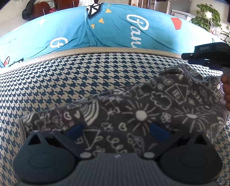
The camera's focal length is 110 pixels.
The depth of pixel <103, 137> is 13.7cm.
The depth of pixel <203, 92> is 16.1cm.
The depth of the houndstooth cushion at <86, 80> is 23.6cm.
